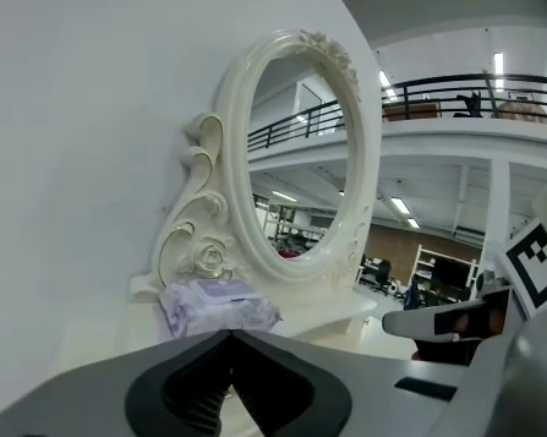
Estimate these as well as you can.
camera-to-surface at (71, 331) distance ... 156 mm.
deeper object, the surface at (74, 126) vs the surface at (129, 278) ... The surface at (129, 278).
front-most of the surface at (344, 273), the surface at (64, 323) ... The surface at (64, 323).
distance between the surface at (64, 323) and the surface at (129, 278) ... 148 mm.
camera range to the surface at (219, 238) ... 303 mm.
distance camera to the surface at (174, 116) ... 257 mm.
